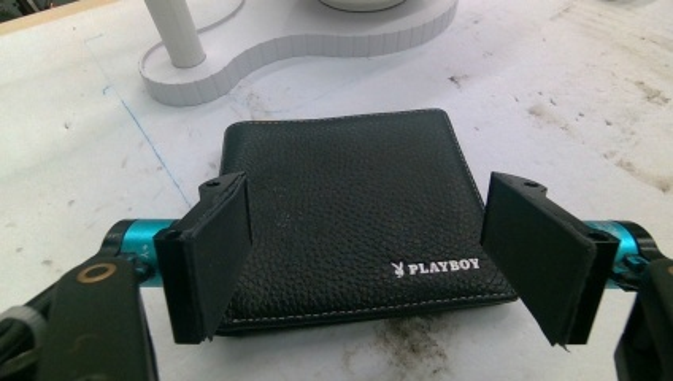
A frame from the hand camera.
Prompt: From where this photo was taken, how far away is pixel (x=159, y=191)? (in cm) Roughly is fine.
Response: 17 cm

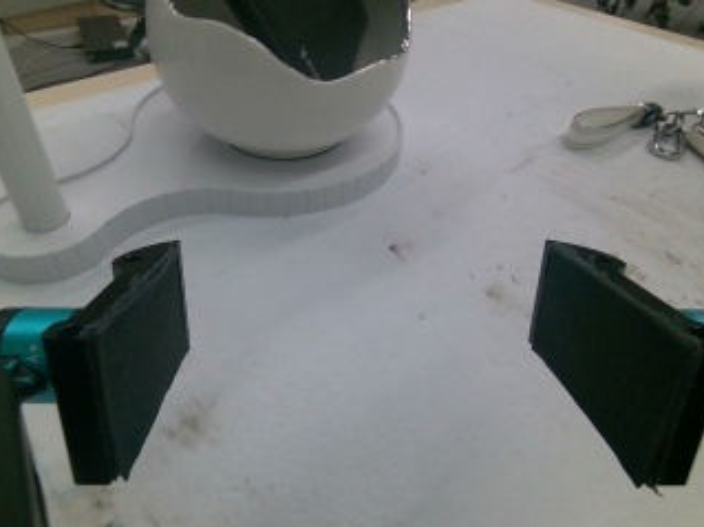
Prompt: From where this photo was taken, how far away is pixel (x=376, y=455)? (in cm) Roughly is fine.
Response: 16 cm

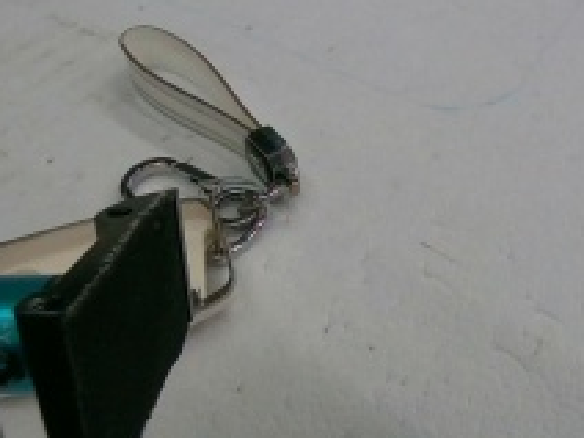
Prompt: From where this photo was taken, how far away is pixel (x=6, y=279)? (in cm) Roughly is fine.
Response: 9 cm

